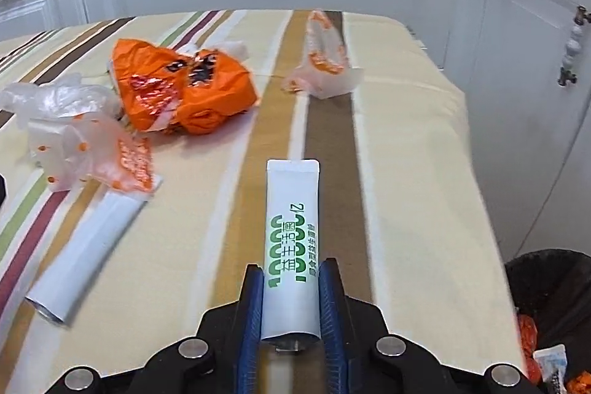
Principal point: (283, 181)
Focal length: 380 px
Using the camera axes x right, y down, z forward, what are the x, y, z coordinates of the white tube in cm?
(0.0, 1.9, 13.3)

